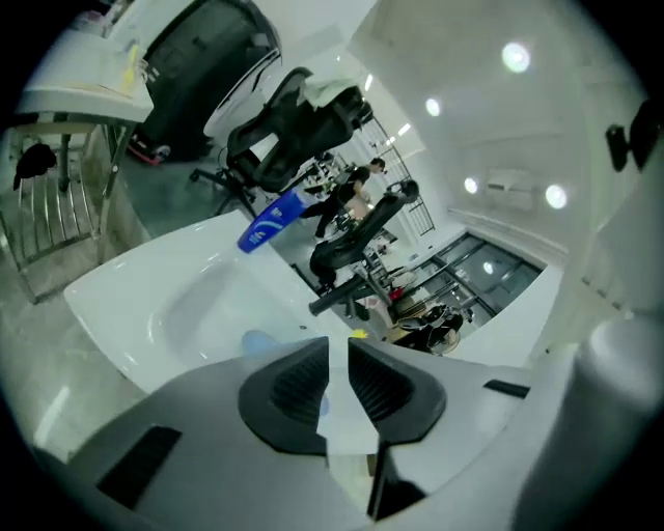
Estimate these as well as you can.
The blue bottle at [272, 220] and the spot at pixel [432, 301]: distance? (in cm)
520.7 cm.
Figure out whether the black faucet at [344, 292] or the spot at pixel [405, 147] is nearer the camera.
The black faucet at [344, 292].
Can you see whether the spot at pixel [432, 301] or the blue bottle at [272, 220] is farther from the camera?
The spot at pixel [432, 301].
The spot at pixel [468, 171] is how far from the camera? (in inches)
147.7 in.
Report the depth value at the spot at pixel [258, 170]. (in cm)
78.2 cm.
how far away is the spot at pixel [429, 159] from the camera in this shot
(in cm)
469.7 cm.
